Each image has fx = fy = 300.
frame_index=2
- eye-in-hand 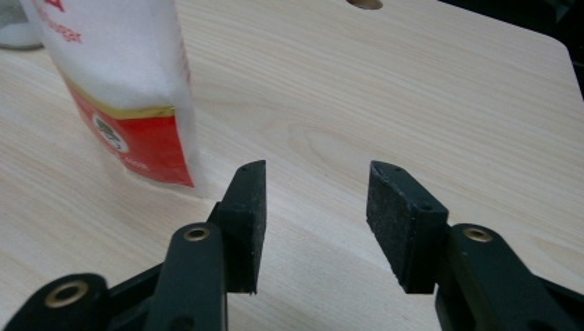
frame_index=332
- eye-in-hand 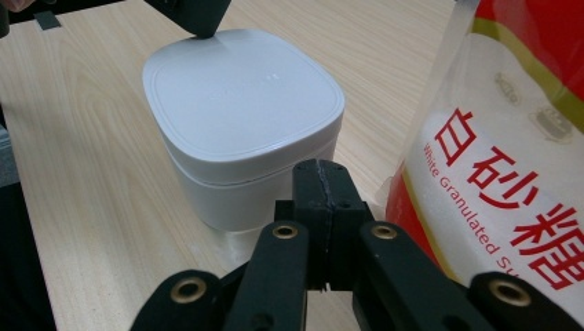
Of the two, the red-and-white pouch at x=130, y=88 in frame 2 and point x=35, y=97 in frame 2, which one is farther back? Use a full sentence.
Comparing the red-and-white pouch at x=130, y=88 in frame 2 with point x=35, y=97 in frame 2, the object at greater depth is point x=35, y=97 in frame 2.

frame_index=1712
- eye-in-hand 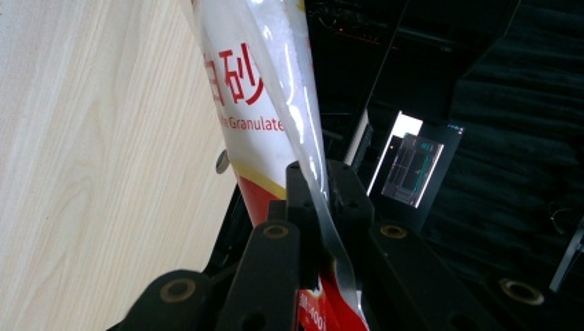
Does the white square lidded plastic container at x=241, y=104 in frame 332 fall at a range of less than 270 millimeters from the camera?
Yes.

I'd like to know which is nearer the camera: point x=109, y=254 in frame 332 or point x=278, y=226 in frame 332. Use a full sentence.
Out of point x=109, y=254 in frame 332 and point x=278, y=226 in frame 332, closest to the camera is point x=278, y=226 in frame 332.

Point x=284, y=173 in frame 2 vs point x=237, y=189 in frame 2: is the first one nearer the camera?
No.

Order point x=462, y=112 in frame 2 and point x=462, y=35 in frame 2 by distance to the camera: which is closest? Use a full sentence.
Checking point x=462, y=112 in frame 2 against point x=462, y=35 in frame 2, the one with less depth is point x=462, y=112 in frame 2.

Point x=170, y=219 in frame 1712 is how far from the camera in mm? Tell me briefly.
Point x=170, y=219 in frame 1712 sits 444 millimeters from the camera.

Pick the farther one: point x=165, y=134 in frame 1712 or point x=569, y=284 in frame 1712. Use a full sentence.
Out of point x=165, y=134 in frame 1712 and point x=569, y=284 in frame 1712, the one further from the camera is point x=569, y=284 in frame 1712.

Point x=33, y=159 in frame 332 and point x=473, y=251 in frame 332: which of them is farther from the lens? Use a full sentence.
From the camera's viewpoint, the farther of point x=33, y=159 in frame 332 and point x=473, y=251 in frame 332 is point x=33, y=159 in frame 332.

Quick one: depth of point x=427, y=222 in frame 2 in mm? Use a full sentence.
Judging by eye, point x=427, y=222 in frame 2 is 71 millimeters from the camera.

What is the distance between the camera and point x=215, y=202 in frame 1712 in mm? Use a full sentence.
The picture puts point x=215, y=202 in frame 1712 at a depth of 560 millimeters.

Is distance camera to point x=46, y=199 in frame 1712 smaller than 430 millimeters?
Yes.

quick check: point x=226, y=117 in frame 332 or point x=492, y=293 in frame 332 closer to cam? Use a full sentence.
In the comparison between point x=226, y=117 in frame 332 and point x=492, y=293 in frame 332, the closer to the camera is point x=492, y=293 in frame 332.

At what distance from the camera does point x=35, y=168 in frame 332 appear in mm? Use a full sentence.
Point x=35, y=168 in frame 332 appears at a camera distance of 235 millimeters.

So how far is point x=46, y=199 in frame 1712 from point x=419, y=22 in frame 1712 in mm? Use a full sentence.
The Euclidean distance from point x=46, y=199 in frame 1712 to point x=419, y=22 in frame 1712 measures 1760 millimeters.

